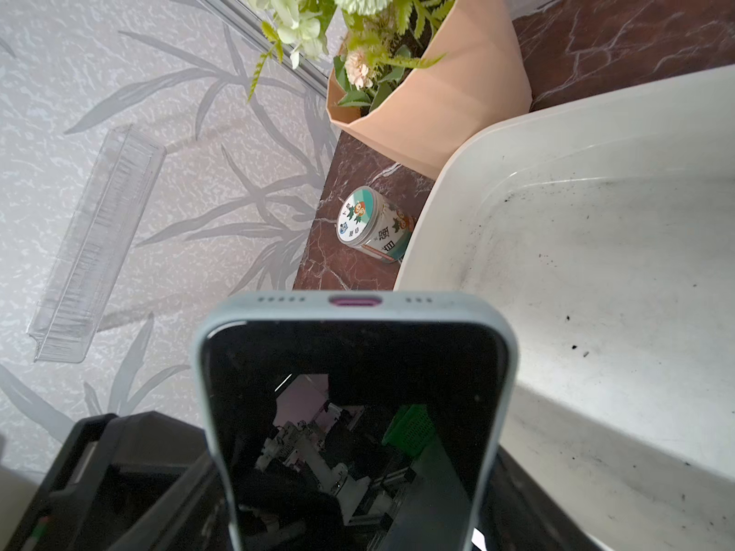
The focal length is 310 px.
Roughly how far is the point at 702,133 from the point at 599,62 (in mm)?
153

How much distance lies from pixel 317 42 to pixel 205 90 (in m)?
0.489

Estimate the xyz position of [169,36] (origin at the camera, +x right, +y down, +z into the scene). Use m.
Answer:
(-0.366, -0.410, 0.557)

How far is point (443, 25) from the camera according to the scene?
251 millimetres

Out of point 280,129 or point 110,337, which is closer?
point 110,337

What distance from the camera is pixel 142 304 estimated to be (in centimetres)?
58.6

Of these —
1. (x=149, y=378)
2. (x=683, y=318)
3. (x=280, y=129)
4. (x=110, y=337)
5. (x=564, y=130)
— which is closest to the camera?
(x=683, y=318)

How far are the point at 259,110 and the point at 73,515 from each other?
72.2cm

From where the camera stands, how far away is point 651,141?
0.261 m

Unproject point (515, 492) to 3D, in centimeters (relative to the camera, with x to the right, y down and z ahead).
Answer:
(3.5, 4.8, 7.4)

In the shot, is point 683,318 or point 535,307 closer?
point 683,318

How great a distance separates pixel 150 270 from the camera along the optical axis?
1.925 ft

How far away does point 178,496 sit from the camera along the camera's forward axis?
67 mm

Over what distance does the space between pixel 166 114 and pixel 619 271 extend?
2.365ft

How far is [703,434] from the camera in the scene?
215mm

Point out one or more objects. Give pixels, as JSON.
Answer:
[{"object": "blue-cased phone", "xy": [352, 405]}]

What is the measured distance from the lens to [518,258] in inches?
13.36

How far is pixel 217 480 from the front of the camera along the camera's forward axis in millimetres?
78
